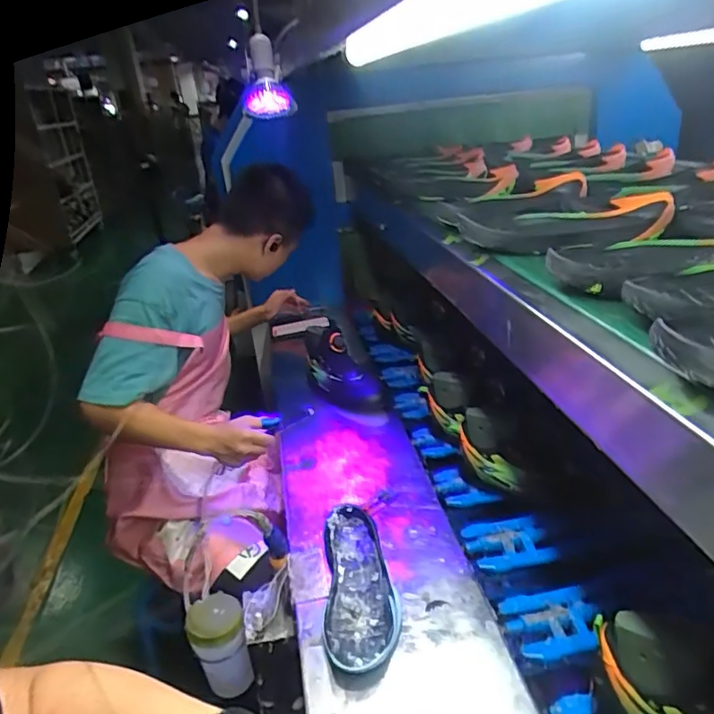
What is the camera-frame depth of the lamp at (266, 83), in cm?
90.6
